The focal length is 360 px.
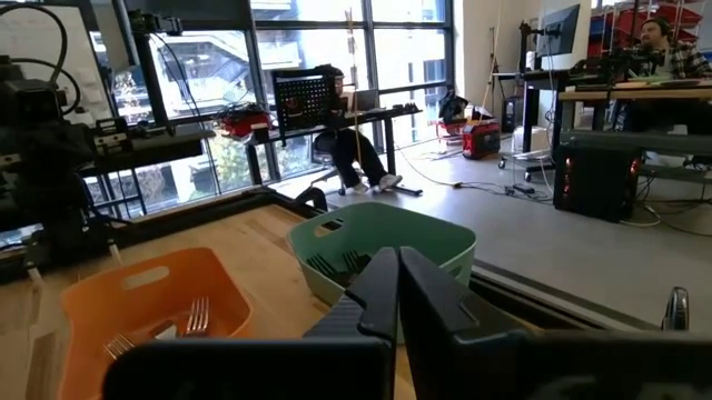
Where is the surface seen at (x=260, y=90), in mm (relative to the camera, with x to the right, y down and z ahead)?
(-1025, -1111, 3631)

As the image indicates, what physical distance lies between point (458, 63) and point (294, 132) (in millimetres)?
3579

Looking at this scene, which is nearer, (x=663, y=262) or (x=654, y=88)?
(x=663, y=262)

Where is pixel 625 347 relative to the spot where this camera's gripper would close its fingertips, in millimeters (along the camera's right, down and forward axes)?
(15, -4, -74)

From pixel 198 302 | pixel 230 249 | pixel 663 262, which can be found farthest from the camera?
pixel 663 262

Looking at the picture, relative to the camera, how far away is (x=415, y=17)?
4.785 meters

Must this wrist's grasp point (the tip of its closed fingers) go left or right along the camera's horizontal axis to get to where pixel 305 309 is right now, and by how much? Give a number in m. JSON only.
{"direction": "left", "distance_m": 0.078}

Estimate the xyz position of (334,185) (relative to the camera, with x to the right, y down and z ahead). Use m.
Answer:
(-0.299, -0.168, 3.829)

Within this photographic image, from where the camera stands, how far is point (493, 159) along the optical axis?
427.8cm

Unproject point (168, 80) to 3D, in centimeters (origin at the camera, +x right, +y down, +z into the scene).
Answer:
(-171.3, -106.2, 316.5)

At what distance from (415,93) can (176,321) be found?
4.961 m

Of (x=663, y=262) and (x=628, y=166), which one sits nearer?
(x=663, y=262)

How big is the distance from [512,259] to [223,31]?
316.3 cm

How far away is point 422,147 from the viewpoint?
4594 mm

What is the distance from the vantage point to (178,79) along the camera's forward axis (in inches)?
126.36

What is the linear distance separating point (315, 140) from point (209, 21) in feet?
4.689

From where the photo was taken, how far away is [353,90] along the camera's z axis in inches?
121.90

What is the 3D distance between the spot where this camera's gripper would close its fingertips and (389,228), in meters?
0.390

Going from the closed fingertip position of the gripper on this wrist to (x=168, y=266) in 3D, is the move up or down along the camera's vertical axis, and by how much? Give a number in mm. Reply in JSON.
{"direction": "down", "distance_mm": 56}

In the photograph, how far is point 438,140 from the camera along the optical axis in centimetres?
480.1

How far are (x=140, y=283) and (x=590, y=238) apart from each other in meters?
2.485

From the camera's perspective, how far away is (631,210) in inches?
94.54

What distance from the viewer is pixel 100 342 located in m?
0.368

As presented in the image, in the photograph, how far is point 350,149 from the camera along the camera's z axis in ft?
11.273

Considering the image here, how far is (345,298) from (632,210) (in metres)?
2.995

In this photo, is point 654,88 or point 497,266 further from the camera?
point 654,88

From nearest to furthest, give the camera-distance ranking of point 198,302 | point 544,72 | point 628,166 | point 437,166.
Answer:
point 198,302 < point 628,166 < point 544,72 < point 437,166
